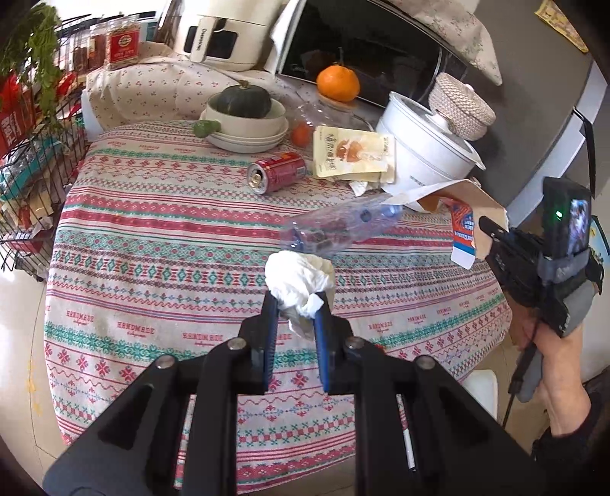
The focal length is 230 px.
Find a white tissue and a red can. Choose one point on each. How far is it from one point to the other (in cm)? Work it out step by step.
White tissue: at (293, 276), depth ≈ 12.5 cm
Red can: at (274, 173), depth ≈ 31.8 cm
Offset across the image ≈ 11.7 cm
Depth offset = 31.8 - 12.5 = 19.3 cm
Total distance = √(offset across the image² + depth offset²) = √(11.7² + 19.3²) = 22.6 cm
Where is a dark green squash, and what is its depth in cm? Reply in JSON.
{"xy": [248, 100], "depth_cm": 34.7}
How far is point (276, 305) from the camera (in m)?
0.11
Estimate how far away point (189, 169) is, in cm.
33.2
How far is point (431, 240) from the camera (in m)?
0.41
